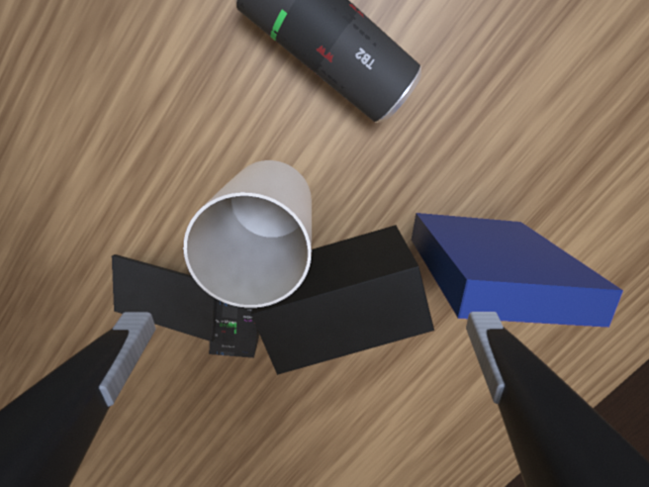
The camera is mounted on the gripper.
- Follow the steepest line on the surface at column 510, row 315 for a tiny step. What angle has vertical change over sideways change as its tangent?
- about 1°
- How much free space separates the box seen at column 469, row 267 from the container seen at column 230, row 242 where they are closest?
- about 9 centimetres
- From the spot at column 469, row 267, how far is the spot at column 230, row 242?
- about 18 centimetres
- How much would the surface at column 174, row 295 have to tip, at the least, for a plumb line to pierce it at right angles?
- about 18°
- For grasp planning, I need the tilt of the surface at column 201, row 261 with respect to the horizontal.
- about 90°
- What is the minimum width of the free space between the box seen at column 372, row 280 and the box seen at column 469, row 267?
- about 1 centimetre
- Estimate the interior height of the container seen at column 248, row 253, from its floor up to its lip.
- about 11 centimetres
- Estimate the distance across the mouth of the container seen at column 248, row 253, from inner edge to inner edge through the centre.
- about 7 centimetres
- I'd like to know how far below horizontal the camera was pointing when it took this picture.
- about 67°
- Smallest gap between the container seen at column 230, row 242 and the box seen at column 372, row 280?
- about 2 centimetres
